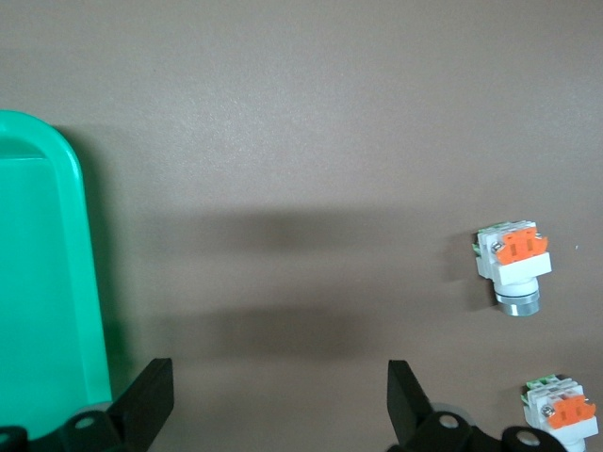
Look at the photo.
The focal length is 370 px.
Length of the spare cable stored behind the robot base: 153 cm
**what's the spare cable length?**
The spare cable is 153 cm long.

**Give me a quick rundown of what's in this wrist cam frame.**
A green plastic tray or bin is cut off by the left edge, resting on a plain grey-beige surface. Two white and orange parts sit on the right, the lower one partly out of frame. Black gripper fingers come in from the bottom edge.

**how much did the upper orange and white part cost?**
The photo doesn't show its price, so I can't tell.

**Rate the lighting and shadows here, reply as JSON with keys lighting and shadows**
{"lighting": "fairly dim but usable", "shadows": "soft, visible on the surface"}

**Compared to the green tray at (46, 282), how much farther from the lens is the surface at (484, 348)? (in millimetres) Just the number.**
43

